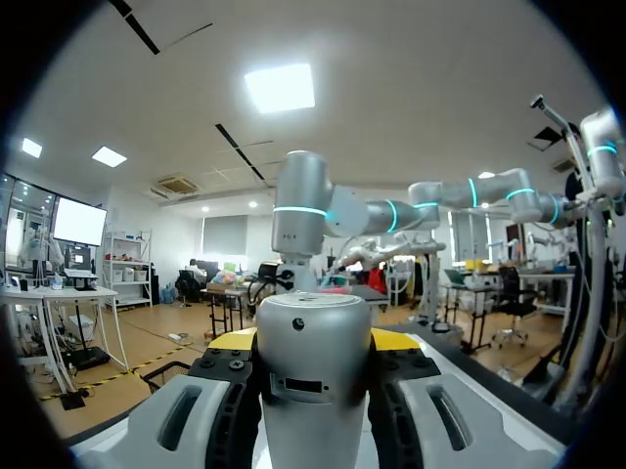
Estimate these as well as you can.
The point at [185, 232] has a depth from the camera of 16.4 feet.
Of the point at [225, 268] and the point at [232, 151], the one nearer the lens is the point at [225, 268].
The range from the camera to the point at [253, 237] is 16.4 feet.
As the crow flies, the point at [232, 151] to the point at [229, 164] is 1.4 feet.
